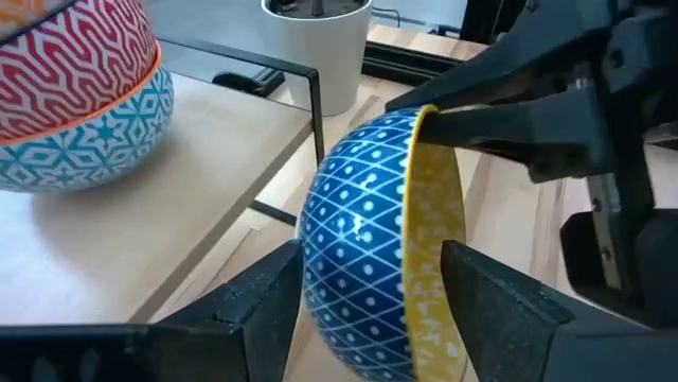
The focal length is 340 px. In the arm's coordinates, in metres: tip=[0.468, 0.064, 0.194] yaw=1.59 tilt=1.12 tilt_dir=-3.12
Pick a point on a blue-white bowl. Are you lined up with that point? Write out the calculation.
Blue-white bowl: pixel (69, 159)
Where the gripper would land, going straight down: (373, 254)
Offset right in the picture ≈ -0.135 m
Offset up in the picture ≈ 0.057 m
Picture right, in the arm's axes = (cos(yaw), sin(yaw)) = (cos(1.59), sin(1.59)) = (-0.019, 1.000)
Picture up, in the arm's axes = (-sin(yaw), cos(yaw)) = (-1.000, -0.019)
Move = offset right · picture right + offset up · picture up = -0.135 · (-0.019, 1.000) + 0.057 · (-1.000, -0.019) = (-0.054, -0.136) m
Target = tip + move = (0.468, 0.064) + (-0.054, -0.136) = (0.414, -0.072) m
Length of the move = √((-0.054)² + (-0.136)²) = 0.146 m
Lined up (within 0.02 m)? 0.146 ≥ 0.02, so no
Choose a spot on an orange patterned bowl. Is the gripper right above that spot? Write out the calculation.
Orange patterned bowl: pixel (78, 59)
Where the gripper would land, going straight down: (373, 254)
Offset right in the picture ≈ -0.116 m
Offset up in the picture ≈ 0.071 m
Picture right, in the arm's axes = (cos(yaw), sin(yaw)) = (cos(1.59), sin(1.59)) = (-0.019, 1.000)
Picture up, in the arm's axes = (-sin(yaw), cos(yaw)) = (-1.000, -0.019)
Move = offset right · picture right + offset up · picture up = -0.116 · (-0.019, 1.000) + 0.071 · (-1.000, -0.019) = (-0.069, -0.117) m
Target = tip + move = (0.468, 0.064) + (-0.069, -0.117) = (0.399, -0.053) m
Length of the move = √((-0.069)² + (-0.117)²) = 0.136 m
Lined up (within 0.02 m)? 0.136 ≥ 0.02, so no
